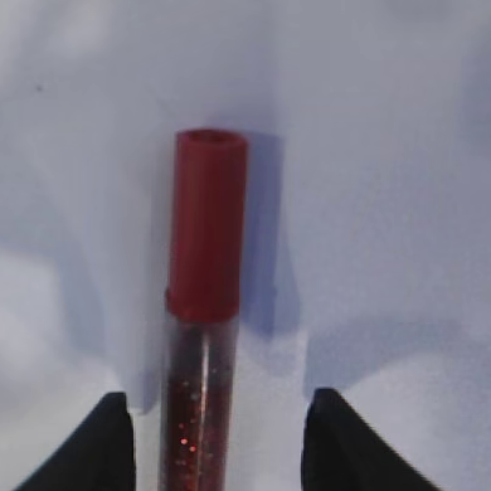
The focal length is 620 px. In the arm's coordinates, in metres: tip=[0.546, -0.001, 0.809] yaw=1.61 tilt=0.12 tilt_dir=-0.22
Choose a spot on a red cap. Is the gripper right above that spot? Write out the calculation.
Red cap: pixel (212, 156)
Spot straight below the gripper: (215, 404)
Gap right in the image ≈ -0.001 m
Gap up in the image ≈ 0.049 m
Image right, in the arm's axes = (cos(yaw), sin(yaw)) = (cos(1.61), sin(1.61)) = (-0.039, 0.999)
Image up, in the arm's axes = (-sin(yaw), cos(yaw)) = (-0.999, -0.039)
Move = gap right · image right + gap up · image up = -0.001 · (-0.039, 0.999) + 0.049 · (-0.999, -0.039) = (-0.049, -0.003) m
Goal = tip + move = (0.546, -0.001) + (-0.049, -0.003) = (0.497, -0.004) m
Length of the move = √((-0.049)² + (-0.003)²) = 0.049 m
Lined up (within 0.02 m)? 0.049 ≥ 0.02, so no
